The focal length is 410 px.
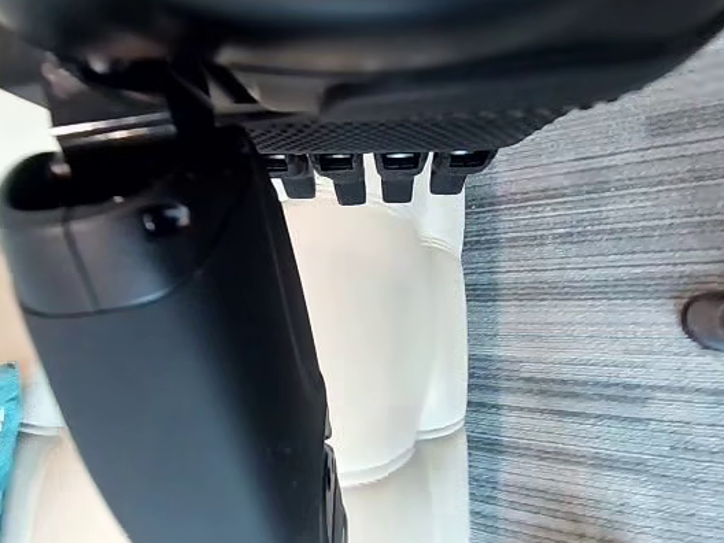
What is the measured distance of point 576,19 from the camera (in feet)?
0.138

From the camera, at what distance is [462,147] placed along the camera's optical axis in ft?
0.261

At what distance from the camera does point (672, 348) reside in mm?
536

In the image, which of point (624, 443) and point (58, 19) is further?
point (624, 443)

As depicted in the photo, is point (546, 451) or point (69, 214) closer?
point (69, 214)

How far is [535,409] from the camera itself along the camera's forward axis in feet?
1.942

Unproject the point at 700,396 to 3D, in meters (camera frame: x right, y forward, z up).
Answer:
(0.416, 0.521, -0.154)

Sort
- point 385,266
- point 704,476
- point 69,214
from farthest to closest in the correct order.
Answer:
1. point 704,476
2. point 385,266
3. point 69,214

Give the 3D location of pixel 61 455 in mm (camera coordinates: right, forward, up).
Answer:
(-274, 375, -168)

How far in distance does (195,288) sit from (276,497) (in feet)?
0.114

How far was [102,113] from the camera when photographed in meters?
0.049

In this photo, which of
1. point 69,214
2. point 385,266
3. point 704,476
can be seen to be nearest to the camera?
point 69,214

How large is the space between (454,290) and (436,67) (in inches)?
18.60

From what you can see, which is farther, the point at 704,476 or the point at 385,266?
the point at 704,476

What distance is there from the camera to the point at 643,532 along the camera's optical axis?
21.02 inches

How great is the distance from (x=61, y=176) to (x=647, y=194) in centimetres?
66.2

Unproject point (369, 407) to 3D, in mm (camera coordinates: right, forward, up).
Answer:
(6, 316, -102)

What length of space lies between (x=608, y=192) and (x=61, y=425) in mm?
694

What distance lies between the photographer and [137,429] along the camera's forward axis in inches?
2.04

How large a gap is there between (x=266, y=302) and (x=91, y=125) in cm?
3.1

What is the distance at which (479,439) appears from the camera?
619 mm

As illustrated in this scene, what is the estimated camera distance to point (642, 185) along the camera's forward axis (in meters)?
0.559
